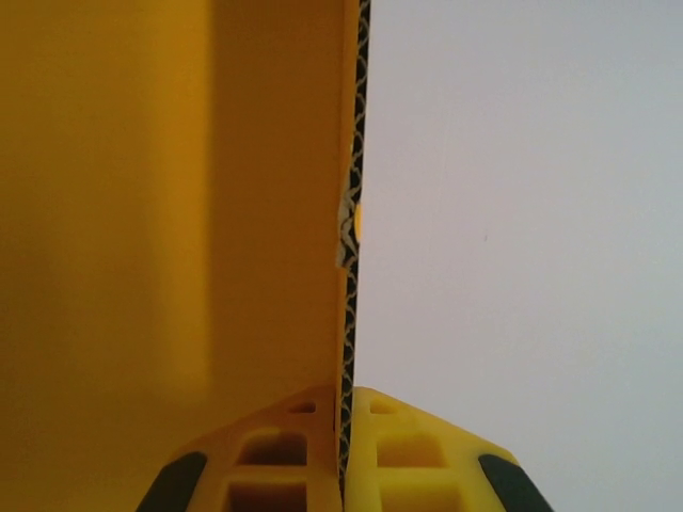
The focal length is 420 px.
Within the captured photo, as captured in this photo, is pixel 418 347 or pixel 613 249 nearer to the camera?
pixel 613 249

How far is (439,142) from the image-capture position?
1.442ft

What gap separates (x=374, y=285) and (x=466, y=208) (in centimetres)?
13.7

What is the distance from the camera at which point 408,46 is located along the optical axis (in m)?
0.433

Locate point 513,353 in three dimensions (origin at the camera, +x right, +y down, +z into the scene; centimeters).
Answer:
(18.5, 10.7, 45.2)

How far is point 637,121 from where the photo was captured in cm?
38.2

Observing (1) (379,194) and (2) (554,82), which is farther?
(1) (379,194)

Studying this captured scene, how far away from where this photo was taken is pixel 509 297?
0.442 metres

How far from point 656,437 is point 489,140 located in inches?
13.99

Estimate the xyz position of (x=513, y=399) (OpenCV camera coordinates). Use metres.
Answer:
(0.189, 0.160, 0.462)

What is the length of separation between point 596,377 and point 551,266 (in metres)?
0.128

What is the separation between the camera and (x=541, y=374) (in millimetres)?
448

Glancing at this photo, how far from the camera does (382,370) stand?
50.8 centimetres

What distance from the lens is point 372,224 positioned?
0.479 metres

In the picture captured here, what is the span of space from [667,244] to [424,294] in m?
0.238

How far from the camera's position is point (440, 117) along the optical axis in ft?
1.428

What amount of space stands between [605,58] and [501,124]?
10.4cm

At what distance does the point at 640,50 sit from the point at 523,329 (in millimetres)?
284

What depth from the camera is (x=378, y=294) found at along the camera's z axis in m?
0.492

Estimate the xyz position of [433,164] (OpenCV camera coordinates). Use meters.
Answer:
(0.096, -0.097, 0.445)
